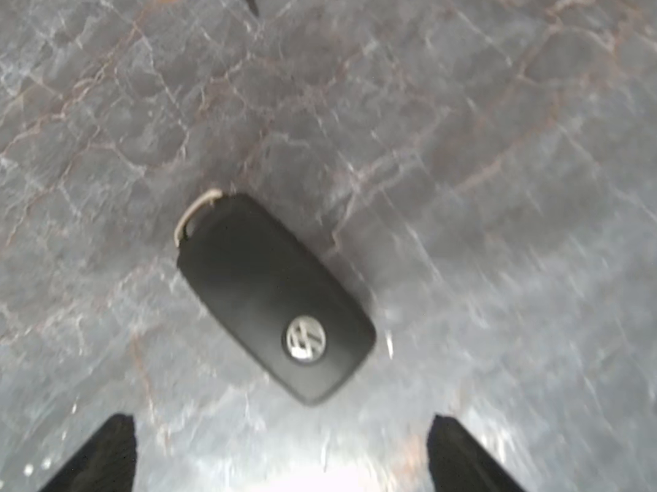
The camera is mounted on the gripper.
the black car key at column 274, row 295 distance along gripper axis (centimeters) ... 3.5
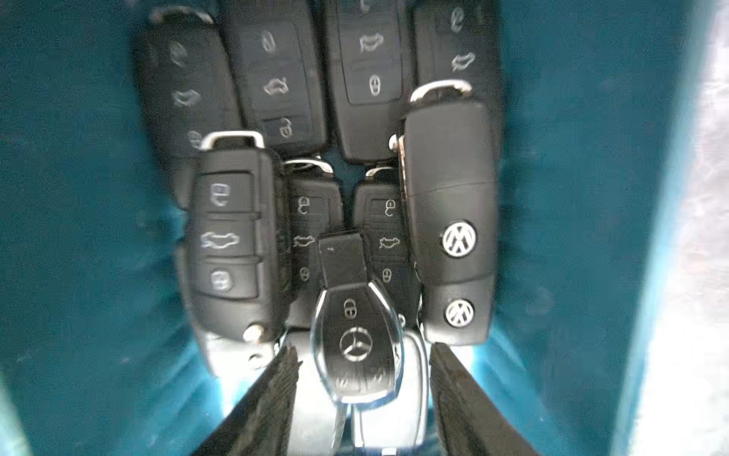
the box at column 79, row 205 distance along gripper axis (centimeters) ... 0.8
